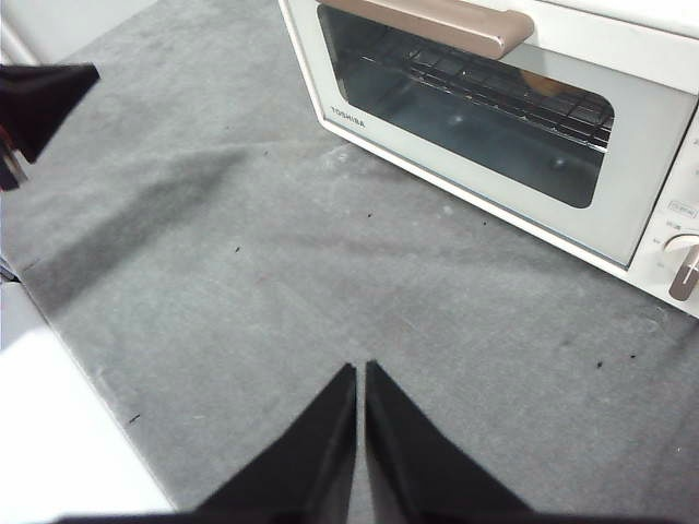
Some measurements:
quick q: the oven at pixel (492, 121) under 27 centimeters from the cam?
nope

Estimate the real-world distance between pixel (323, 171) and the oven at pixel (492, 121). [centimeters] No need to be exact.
Just about 16 centimeters.

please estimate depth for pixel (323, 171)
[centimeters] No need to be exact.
Roughly 48 centimeters from the viewpoint.

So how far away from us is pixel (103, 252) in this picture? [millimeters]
Depth: 472 millimeters.

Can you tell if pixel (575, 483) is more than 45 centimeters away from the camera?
nope

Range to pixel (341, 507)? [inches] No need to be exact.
Close to 4 inches.

